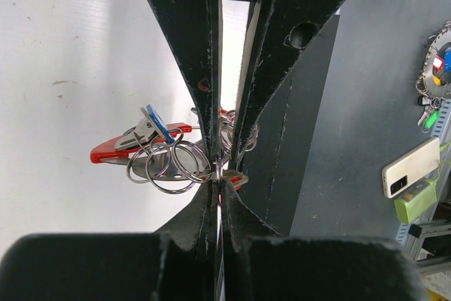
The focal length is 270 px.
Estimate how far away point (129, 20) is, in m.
0.327
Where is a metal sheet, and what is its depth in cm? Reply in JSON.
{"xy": [368, 132], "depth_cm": 53.0}
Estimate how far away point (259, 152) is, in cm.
44.9
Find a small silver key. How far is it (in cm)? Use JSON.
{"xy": [428, 110], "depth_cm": 57.5}
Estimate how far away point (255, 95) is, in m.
0.102
